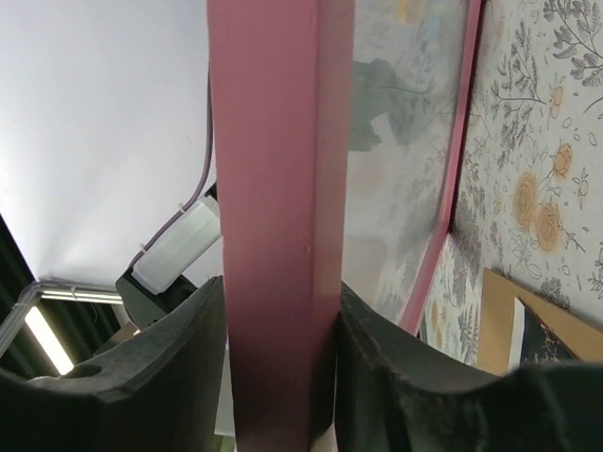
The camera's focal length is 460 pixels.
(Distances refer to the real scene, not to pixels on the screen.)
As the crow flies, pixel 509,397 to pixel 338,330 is 7 cm.
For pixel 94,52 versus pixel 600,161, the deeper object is pixel 94,52.
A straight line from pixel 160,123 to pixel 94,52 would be 15 cm long.
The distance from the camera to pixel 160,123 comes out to 80 cm.
